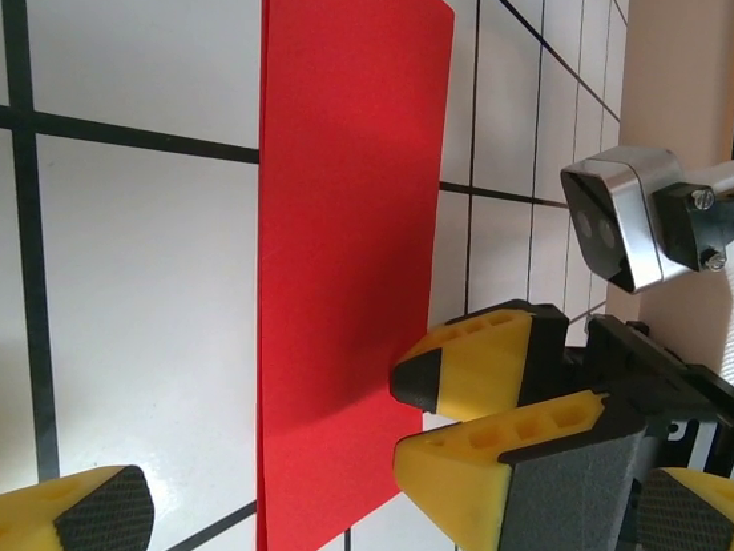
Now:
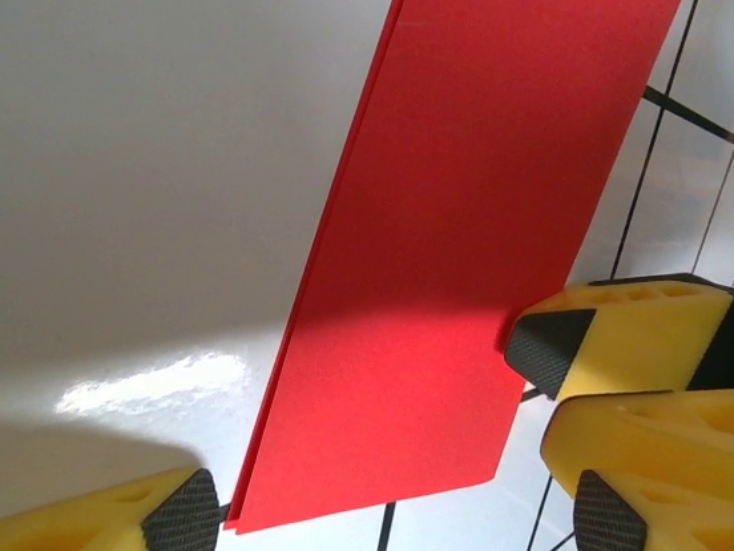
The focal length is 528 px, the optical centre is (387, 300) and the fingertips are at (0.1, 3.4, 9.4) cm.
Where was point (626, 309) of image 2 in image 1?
[464, 342]
